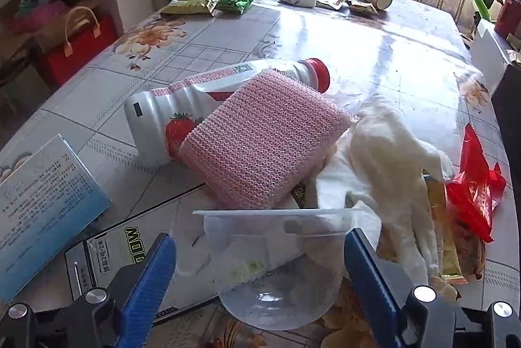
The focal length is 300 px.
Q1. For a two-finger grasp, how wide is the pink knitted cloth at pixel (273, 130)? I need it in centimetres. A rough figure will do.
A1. 10 cm

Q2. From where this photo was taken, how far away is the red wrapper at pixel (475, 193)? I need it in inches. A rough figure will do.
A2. 8 in

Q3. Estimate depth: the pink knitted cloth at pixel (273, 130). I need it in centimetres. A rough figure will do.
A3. 20 cm

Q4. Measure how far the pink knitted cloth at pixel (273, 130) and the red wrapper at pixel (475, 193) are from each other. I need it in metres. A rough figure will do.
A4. 0.19 m

